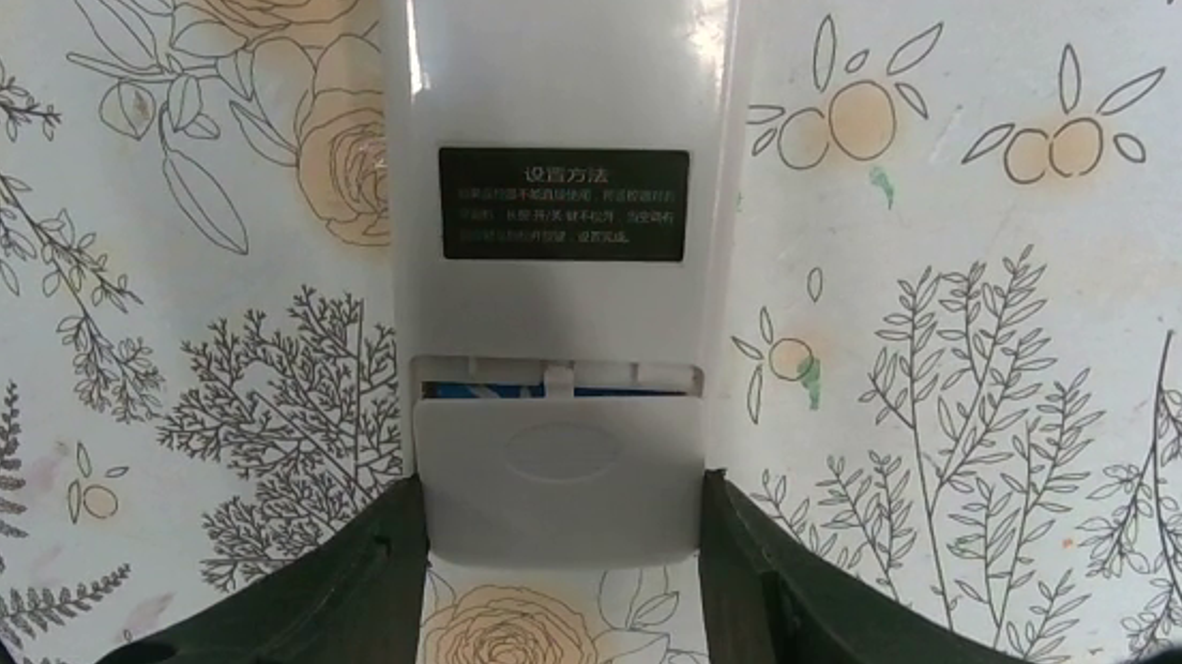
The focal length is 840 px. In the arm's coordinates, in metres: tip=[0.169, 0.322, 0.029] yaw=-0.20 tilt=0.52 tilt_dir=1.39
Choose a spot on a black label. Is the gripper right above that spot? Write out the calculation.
Black label: at (514, 204)
Spot straight below the gripper: (566, 498)
Offset right in the picture ≈ -0.007 m
Offset up in the picture ≈ 0.052 m
Picture right, in the arm's axes = (cos(yaw), sin(yaw)) = (cos(-0.20), sin(-0.20)) = (0.980, -0.199)
Picture up, in the arm's axes = (-sin(yaw), cos(yaw)) = (0.199, 0.980)
Move = offset right · picture right + offset up · picture up = -0.007 · (0.980, -0.199) + 0.052 · (0.199, 0.980) = (0.003, 0.052) m
Goal = tip + move = (0.169, 0.322) + (0.003, 0.052) = (0.172, 0.374) m
Length of the move = √(0.003² + 0.052²) = 0.052 m
Lined up (within 0.02 m)? 0.052 ≥ 0.02, so no
